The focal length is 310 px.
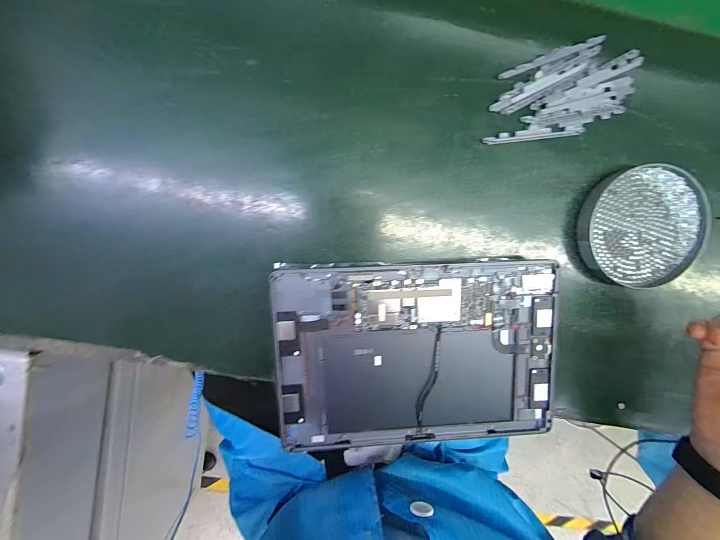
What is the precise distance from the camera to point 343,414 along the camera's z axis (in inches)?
11.44

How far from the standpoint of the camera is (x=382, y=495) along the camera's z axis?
1.049ft

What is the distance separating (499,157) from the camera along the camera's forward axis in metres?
0.291

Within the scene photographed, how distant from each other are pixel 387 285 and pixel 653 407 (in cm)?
32.1

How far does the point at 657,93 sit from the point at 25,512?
0.785 metres

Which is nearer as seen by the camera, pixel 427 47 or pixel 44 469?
pixel 427 47

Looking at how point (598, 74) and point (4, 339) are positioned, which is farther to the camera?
point (4, 339)

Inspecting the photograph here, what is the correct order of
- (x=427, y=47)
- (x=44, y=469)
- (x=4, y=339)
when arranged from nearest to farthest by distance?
(x=427, y=47) → (x=4, y=339) → (x=44, y=469)

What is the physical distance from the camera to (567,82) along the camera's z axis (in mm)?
281

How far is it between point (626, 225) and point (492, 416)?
226 millimetres

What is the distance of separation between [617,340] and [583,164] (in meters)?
0.186

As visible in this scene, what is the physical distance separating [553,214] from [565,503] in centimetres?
129.1

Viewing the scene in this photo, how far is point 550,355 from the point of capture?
294 mm

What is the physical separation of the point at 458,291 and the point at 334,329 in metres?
0.116

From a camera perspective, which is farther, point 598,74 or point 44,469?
point 44,469

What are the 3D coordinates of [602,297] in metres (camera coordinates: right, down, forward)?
(0.246, 0.028, 0.317)

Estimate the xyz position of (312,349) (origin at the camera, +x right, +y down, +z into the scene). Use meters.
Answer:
(-0.042, 0.072, 0.280)

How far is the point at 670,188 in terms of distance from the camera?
29.5 centimetres

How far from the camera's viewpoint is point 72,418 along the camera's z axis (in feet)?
1.302

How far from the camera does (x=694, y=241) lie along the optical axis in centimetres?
30.1

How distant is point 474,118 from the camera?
11.28 inches

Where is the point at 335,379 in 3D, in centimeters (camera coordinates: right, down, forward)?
(-2.2, 10.0, 28.6)

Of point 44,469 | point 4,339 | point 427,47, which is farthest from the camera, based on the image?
point 44,469
